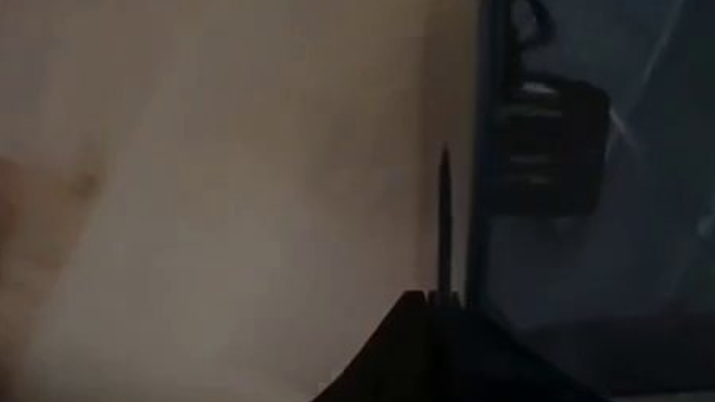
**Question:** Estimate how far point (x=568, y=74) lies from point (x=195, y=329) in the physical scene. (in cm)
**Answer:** About 12.6 cm.

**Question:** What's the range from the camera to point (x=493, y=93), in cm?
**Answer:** About 13.4 cm.

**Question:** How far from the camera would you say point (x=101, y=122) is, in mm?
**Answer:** About 132 mm.

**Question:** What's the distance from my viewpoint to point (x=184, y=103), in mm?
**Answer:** About 132 mm.

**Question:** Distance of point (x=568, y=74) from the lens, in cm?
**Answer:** About 13.3 cm.

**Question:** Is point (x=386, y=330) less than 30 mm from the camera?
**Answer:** No.

